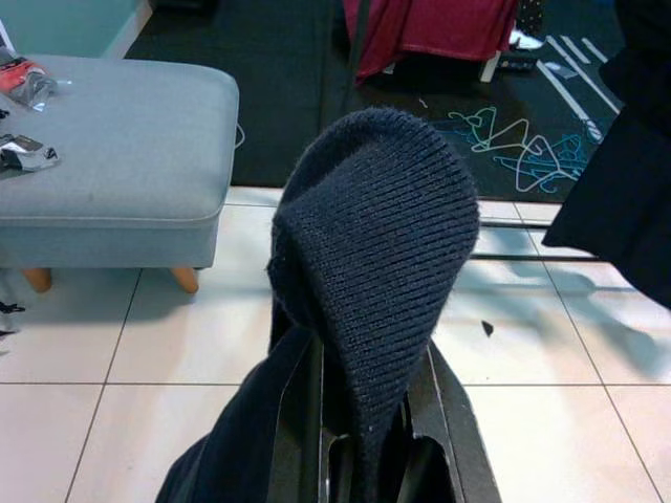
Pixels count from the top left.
* **estimated 3D distance, the point at [318, 205] to the point at [452, 461]:** 46 mm
* **estimated 3D distance, the point at [600, 413] to the point at [50, 409]:** 1178 mm
* **estimated 3D distance, the point at [626, 385] to the point at [135, 337]:** 1166 mm
* **which nearer the point at [452, 461] or the point at [50, 409]:** The point at [452, 461]
